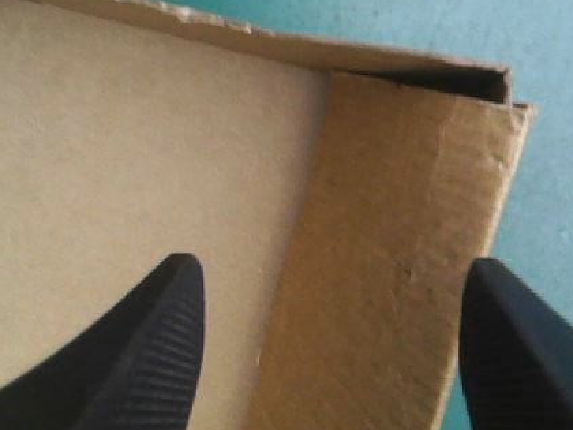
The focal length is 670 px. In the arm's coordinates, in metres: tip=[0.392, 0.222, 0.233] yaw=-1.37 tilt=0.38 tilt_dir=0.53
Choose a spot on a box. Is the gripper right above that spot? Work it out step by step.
Box: at (85, 131)
Spot straight below the gripper: (373, 207)
Offset right in the picture ≈ -0.114 m
Offset up in the picture ≈ 0.028 m
Picture right, in the arm's axes = (cos(yaw), sin(yaw)) = (cos(-1.37), sin(-1.37)) = (0.199, -0.980)
Picture up, in the arm's axes = (-sin(yaw), cos(yaw)) = (0.980, 0.199)
Move = offset right · picture right + offset up · picture up = -0.114 · (0.199, -0.980) + 0.028 · (0.980, 0.199) = (0.005, 0.117) m
New position = tip + move = (0.392, 0.222) + (0.005, 0.117) = (0.397, 0.339) m
Distance to move = √(0.005² + 0.117²) = 0.117 m
Lined up (within 0.02 m)? 0.117 ≥ 0.02, so no
